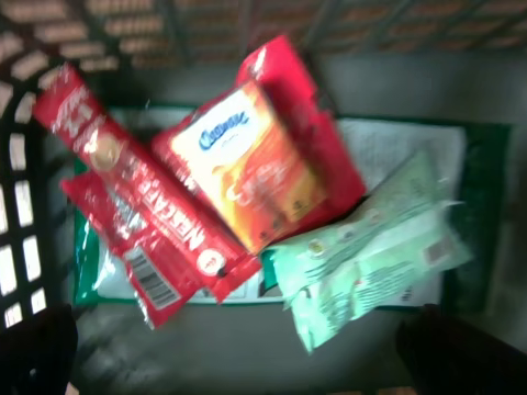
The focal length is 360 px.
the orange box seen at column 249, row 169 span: 0.071 m.
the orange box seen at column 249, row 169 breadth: 0.051 m.
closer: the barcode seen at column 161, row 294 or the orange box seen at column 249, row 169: The orange box.
